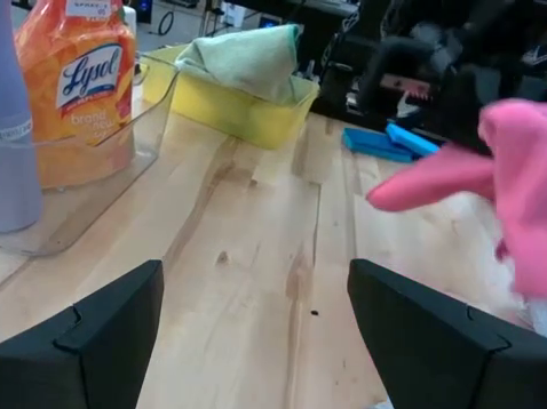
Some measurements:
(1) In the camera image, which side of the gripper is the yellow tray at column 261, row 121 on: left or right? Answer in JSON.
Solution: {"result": "right"}
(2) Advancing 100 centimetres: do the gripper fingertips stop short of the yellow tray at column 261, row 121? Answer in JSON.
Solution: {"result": false}
